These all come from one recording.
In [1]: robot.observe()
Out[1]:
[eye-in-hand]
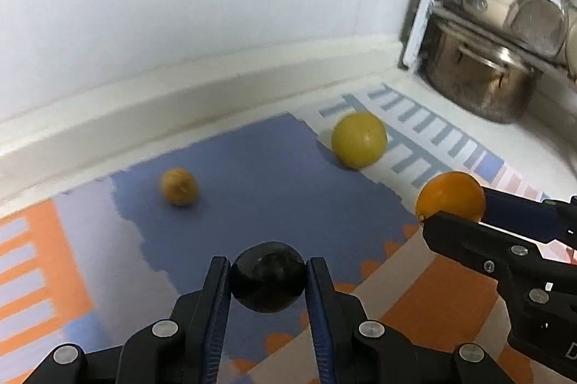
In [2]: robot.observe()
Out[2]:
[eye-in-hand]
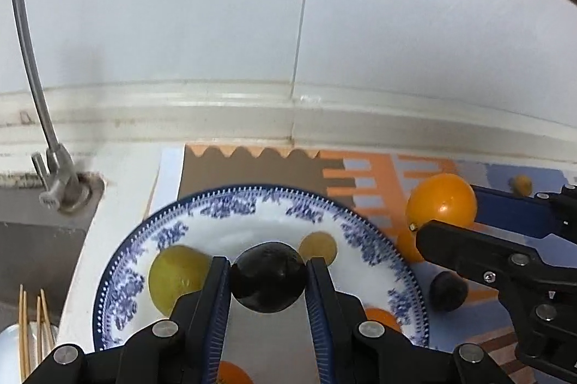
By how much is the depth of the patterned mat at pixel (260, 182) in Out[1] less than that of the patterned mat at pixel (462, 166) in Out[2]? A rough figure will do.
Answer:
82 mm
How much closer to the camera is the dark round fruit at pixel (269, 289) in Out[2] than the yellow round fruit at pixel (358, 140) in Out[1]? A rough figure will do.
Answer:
159 mm
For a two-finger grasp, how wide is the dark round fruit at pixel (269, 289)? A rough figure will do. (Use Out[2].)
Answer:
27 mm
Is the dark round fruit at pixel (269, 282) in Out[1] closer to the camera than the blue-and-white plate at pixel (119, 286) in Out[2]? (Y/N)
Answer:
Y
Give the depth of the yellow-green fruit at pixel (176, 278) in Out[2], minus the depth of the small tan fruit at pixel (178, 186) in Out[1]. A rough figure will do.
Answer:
-53 mm
